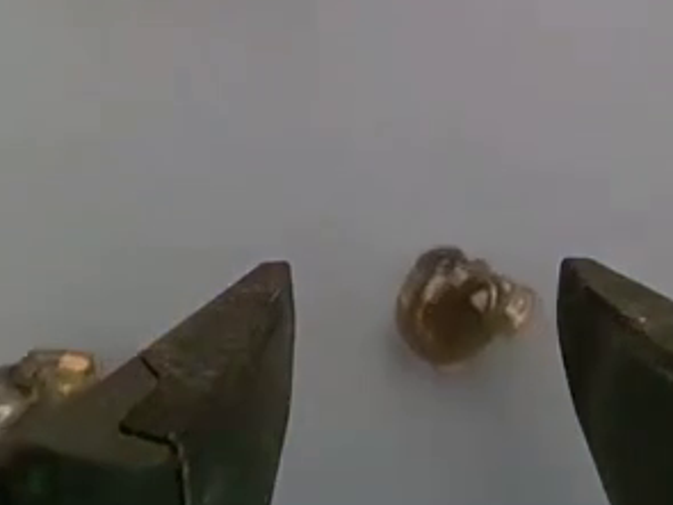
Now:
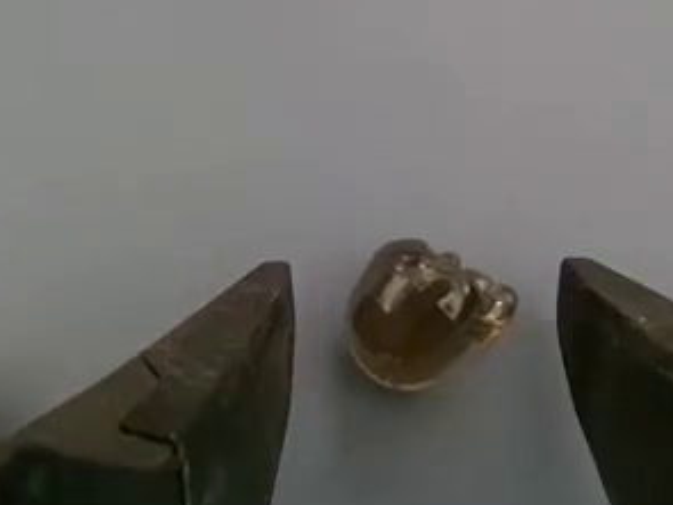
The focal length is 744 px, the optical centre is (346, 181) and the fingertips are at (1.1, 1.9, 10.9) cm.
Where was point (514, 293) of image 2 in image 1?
[532, 291]
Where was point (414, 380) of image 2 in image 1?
[450, 361]
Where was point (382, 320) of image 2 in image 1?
[426, 311]
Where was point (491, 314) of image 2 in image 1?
[513, 308]
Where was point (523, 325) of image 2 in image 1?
[538, 319]
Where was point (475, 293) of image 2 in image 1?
[501, 291]
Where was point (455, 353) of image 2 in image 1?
[484, 340]
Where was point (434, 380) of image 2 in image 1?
[466, 361]
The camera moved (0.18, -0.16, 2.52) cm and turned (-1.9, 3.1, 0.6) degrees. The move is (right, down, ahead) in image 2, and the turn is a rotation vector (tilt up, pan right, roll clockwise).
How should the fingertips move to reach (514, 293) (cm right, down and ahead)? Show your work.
In image 1: (532, 291)
Lens distortion: small
Without the rotation = (532, 291) rotated by (1.9, -3.1, -0.6) degrees = (490, 263)
Parallax in y = 263 − 293 = -30 px
Pixels from centre = 263 − 181 = 82 px
Depth = (focal length × move down − pixels from centre × move ahead) ÷ parallax = (744 × (-0.16) − 82 × 2.52) ÷ (-30) = (-119.04 − 206.64) ÷ (-30) = -325.68 ÷ (-30) = 10.9 cm
Right of the camera = (x − centre x) × depth ÷ focal length = (514 − 346) × 10.9 ÷ 744 = 2.5 cm
Down from the camera = (y − centre y) × depth ÷ focal length = (293 − 181) × 10.9 ÷ 744 = 1.6 cm
Offset = (right, down, depth) − fingertips = (2.5, 1.6, 10.9) − (1.1, 1.9, 10.9) = (1.4, -0.3, 0.0) cm
Would closing now pinch that exact spot? yes
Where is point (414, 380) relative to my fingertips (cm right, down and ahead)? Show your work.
In image 1: (450, 361)
Lens distortion: small
Without the rotation = (450, 361) rotated by (1.9, -3.1, -0.6) degrees = (410, 333)
Parallax in y = 333 − 380 = -47 px
Pixels from centre = 333 − 181 = 152 px
Depth = (focal length × move down − pixels from centre × move ahead) ÷ parallax = (744 × (-0.16) − 152 × 2.52) ÷ (-47) = (-119.04 − 383.04) ÷ (-47) = -502.08 ÷ (-47) = 10.7 cm
Right of the camera = (x − centre x) × depth ÷ focal length = (414 − 346) × 10.7 ÷ 744 = 1.0 cm
Down from the camera = (y − centre y) × depth ÷ focal length = (380 − 181) × 10.7 ÷ 744 = 2.9 cm
Offset = (right, down, depth) − fingertips = (1.0, 2.9, 10.7) − (1.1, 1.9, 10.9) = (-0.1, 1.0, -0.2) cm
Would closing now pinch that exact spot? yes
